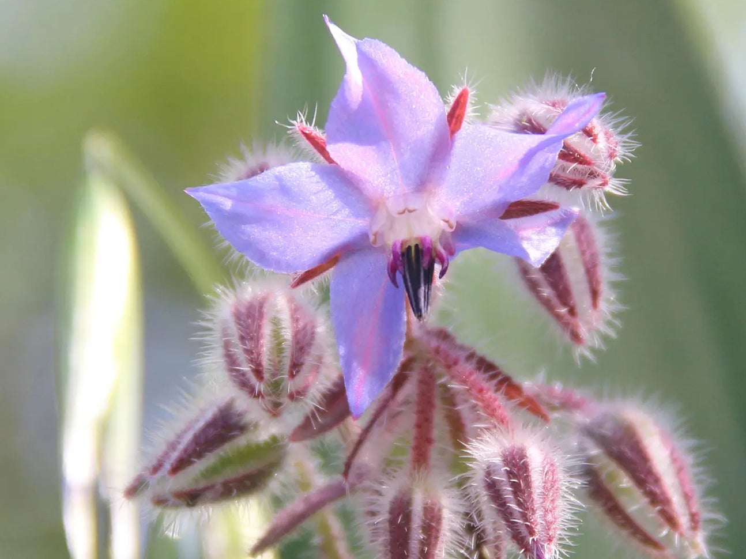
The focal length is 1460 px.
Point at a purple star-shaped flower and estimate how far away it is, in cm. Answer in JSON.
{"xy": [394, 204], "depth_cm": 10.0}
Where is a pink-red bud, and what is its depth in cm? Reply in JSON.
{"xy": [644, 483], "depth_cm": 10.6}
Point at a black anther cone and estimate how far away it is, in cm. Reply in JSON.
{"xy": [417, 279], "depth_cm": 9.8}
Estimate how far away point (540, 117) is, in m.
0.101
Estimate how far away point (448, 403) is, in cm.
10.4
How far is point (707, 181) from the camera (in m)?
0.150
